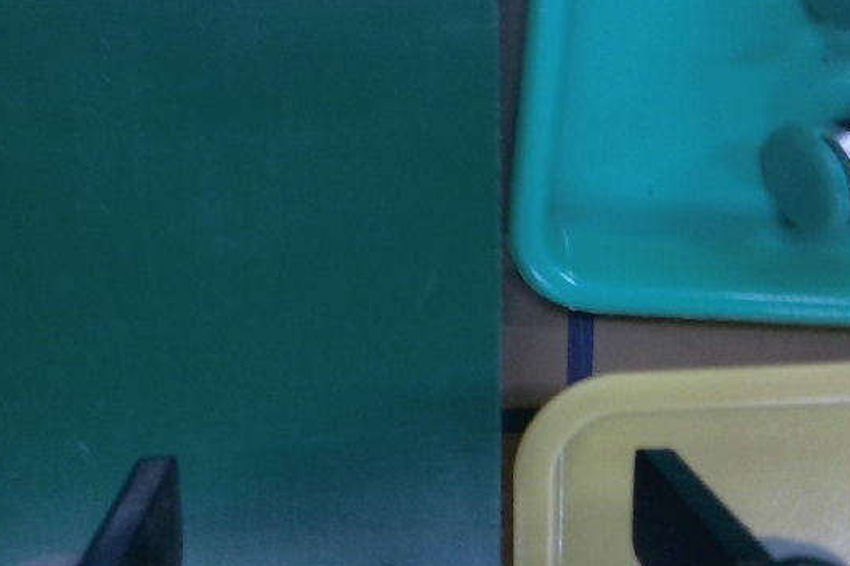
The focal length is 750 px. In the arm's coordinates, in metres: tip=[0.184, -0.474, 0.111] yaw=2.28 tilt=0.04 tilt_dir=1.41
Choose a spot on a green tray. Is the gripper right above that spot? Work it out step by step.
Green tray: pixel (675, 47)
Spot straight below the gripper: (384, 383)
Gap right in the image ≈ 0.106 m
Gap up in the image ≈ 0.093 m
Image right, in the arm's axes = (cos(yaw), sin(yaw)) = (cos(2.28), sin(2.28)) = (-0.651, 0.759)
Image up, in the arm's axes = (-sin(yaw), cos(yaw)) = (-0.759, -0.651)
Move = gap right × image right + gap up × image up = 0.106 × (-0.651, 0.759) + 0.093 × (-0.759, -0.651) = (-0.140, 0.020) m
Goal = tip + move = (0.184, -0.474) + (-0.140, 0.020) = (0.044, -0.454) m
Distance to move = √((-0.140)² + 0.020²) = 0.141 m
Lined up (within 0.02 m)? 0.141 ≥ 0.02, so no
